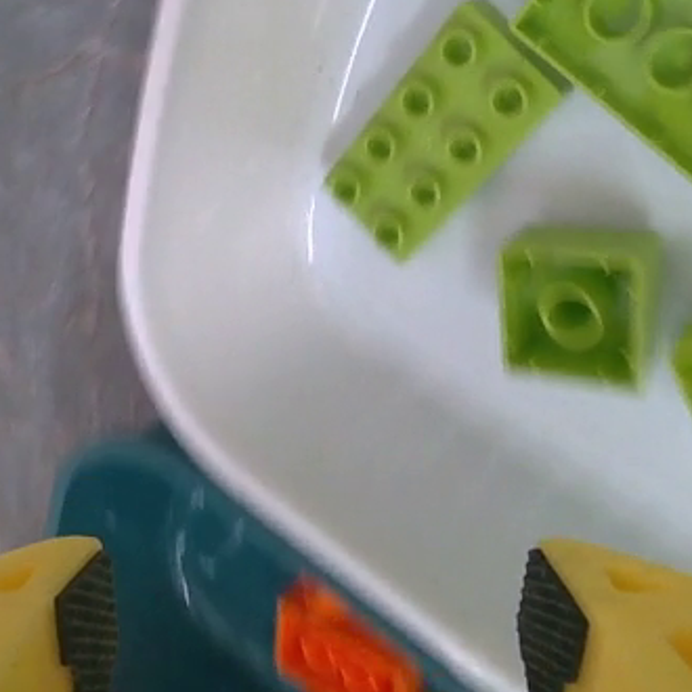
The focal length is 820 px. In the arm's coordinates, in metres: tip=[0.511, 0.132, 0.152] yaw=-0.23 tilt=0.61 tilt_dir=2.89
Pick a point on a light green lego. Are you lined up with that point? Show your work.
Light green lego: pixel (644, 28)
Spot straight below the gripper: (615, 251)
Error right in the image ≈ -0.003 m
Error up in the image ≈ 0.047 m
Image right, in the arm's axes = (cos(yaw), sin(yaw)) = (cos(-0.23), sin(-0.23)) = (0.974, -0.228)
Image up, in the arm's axes = (-sin(yaw), cos(yaw)) = (0.228, 0.974)
Move = error right × image right + error up × image up = -0.003 × (0.974, -0.228) + 0.047 × (0.228, 0.974) = (0.008, 0.046) m
Target = tip + move = (0.511, 0.132) + (0.008, 0.046) = (0.519, 0.178) m
Length of the move = √(0.008² + 0.046²) = 0.047 m
Lined up (within 0.02 m)? 0.047 ≥ 0.02, so no
